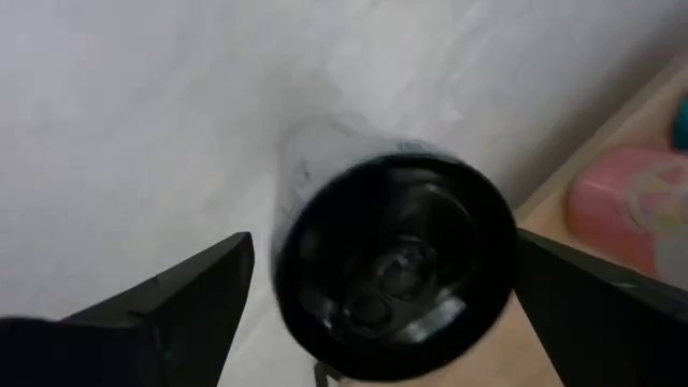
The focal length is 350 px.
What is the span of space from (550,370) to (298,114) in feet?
0.84

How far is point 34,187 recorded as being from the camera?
207 mm

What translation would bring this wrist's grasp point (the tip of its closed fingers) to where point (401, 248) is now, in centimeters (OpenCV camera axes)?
(0.5, -0.4, -2.1)

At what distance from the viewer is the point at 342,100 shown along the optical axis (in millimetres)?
224

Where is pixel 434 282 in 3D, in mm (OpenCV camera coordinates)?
(25, 24, 92)

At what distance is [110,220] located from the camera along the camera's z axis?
219 millimetres

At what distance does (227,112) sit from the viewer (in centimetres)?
21.4

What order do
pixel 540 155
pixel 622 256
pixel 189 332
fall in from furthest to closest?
pixel 540 155 > pixel 622 256 > pixel 189 332

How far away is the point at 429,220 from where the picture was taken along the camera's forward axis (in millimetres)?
88

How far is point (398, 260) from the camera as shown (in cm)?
8.8

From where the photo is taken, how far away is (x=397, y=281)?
0.294ft

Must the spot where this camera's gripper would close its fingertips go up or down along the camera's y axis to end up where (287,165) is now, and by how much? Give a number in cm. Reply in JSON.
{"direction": "up", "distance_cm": 3.7}

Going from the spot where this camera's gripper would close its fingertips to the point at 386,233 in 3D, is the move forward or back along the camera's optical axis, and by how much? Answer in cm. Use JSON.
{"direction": "back", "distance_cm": 2.3}

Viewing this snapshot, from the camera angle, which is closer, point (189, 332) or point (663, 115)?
point (189, 332)

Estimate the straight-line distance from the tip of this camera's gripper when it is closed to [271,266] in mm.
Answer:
152

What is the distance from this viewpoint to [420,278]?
0.299 ft

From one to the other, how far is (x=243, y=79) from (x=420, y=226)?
0.17 m

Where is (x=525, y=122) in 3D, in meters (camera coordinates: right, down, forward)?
(0.132, -0.051, 0.248)

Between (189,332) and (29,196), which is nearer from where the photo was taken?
(189,332)

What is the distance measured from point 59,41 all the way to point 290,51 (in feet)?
0.42

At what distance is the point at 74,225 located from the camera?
0.708ft

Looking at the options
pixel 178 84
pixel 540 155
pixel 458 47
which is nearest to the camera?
pixel 178 84

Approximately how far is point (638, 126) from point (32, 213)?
1.224 feet

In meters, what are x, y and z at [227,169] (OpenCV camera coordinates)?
(-0.073, -0.015, 0.223)

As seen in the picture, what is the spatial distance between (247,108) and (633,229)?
0.717 feet

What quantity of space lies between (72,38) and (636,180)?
0.31m

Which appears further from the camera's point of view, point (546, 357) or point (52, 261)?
point (546, 357)
